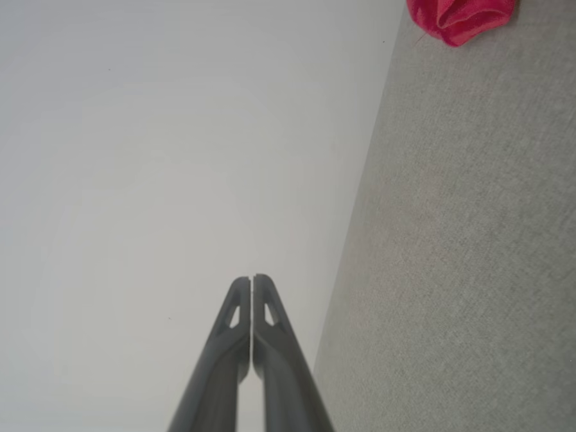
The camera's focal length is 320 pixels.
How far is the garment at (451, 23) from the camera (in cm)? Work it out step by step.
Physical span ≈ 4.9 cm
Opposite edges: (415, 23), (506, 23)
Span in pixels = 506 - 415 = 91 px
Distance from the camera = focal length · physical span / span in pixels = 320 · 4.9 / 91 = 17.2 cm
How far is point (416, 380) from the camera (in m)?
0.241
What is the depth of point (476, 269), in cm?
18.3
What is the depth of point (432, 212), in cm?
22.9
